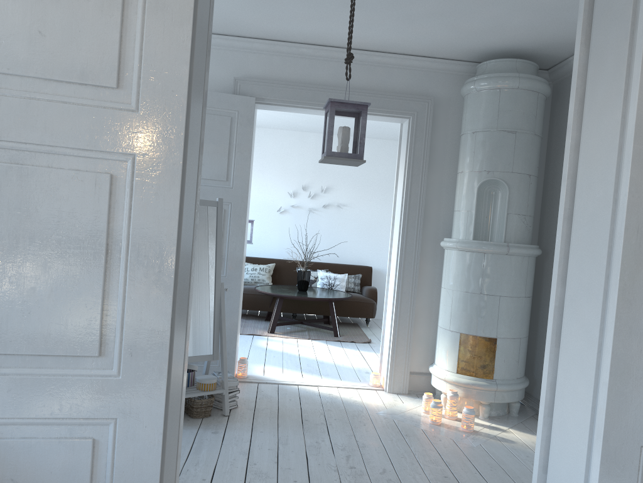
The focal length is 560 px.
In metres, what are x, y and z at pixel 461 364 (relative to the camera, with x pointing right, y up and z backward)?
(1.07, -0.86, -4.26)

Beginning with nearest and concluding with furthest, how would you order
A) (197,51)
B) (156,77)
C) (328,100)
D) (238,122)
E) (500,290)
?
(156,77)
(197,51)
(328,100)
(500,290)
(238,122)

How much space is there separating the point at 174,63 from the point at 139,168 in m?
0.30

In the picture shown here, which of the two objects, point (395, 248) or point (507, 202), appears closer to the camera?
point (507, 202)

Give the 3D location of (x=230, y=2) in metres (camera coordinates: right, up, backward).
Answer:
(-0.62, 1.69, -3.77)

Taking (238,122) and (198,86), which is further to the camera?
(238,122)

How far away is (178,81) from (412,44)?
127 inches

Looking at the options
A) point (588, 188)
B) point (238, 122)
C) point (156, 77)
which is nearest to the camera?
point (156, 77)

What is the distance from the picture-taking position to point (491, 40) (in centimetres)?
409

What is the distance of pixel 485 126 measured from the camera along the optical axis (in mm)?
4234

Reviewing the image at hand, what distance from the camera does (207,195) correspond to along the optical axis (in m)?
4.45

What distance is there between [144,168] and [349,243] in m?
7.26

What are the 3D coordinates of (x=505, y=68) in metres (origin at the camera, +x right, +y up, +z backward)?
(1.39, 1.39, -4.22)

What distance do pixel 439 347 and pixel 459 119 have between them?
1.91m

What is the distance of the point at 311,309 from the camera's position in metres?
7.71

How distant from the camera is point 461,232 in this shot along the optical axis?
4.37 meters

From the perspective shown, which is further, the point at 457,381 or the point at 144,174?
the point at 457,381

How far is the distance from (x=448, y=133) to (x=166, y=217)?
3643 millimetres

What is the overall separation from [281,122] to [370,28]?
13.4 ft

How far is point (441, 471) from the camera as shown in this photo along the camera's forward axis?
321cm

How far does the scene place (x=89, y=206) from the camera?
4.84ft

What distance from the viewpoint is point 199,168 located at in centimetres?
187

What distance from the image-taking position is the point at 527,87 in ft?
13.6
